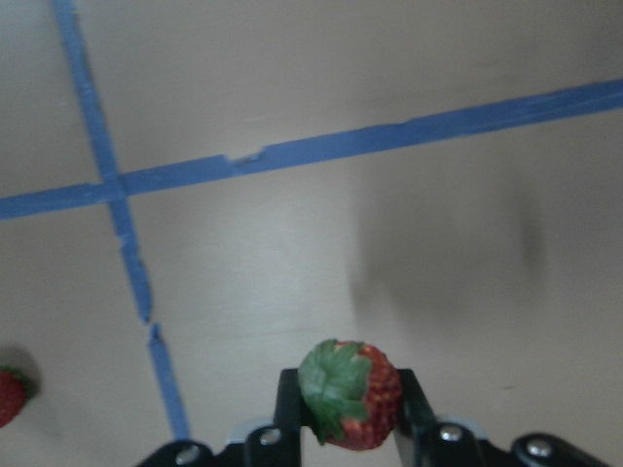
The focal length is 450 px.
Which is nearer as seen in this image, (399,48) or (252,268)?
(399,48)

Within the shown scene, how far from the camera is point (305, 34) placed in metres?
0.170

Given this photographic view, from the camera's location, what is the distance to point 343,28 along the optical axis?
0.167m

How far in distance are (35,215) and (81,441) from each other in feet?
0.386

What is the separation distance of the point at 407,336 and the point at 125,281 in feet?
0.420

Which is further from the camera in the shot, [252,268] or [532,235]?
[252,268]

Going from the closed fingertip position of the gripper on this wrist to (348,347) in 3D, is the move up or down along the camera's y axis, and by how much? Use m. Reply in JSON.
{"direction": "up", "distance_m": 0.021}

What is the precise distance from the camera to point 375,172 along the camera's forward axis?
0.176 m

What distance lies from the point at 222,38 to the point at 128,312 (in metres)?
0.128

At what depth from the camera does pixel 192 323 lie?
205 mm

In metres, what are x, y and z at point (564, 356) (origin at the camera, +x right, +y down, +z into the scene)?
(0.099, 0.048, 0.177)

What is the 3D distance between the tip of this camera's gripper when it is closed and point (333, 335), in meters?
0.036

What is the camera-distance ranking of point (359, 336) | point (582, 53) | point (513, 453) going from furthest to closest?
point (359, 336) → point (582, 53) → point (513, 453)

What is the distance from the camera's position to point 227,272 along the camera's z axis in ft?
0.644

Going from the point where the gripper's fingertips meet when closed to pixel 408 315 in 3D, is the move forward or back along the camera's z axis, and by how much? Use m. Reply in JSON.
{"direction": "forward", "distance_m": 0.025}

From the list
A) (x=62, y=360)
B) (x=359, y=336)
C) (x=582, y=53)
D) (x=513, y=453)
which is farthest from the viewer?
(x=62, y=360)

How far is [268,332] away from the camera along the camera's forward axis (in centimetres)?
19.9

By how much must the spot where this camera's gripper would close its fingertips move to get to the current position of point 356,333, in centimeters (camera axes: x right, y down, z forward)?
(0.6, -1.6, 3.1)

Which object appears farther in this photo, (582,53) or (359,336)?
(359,336)

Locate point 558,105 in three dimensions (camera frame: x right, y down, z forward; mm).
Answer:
(87, -46, 160)

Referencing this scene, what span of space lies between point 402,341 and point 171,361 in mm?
107

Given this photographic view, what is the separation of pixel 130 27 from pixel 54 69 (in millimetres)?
40

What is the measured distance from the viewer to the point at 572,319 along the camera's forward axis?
174mm

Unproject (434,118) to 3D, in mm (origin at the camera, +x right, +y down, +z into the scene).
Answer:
(45, -43, 168)

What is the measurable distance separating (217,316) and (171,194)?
0.057m

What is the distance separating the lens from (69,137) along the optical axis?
0.644ft

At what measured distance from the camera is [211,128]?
18.4 cm
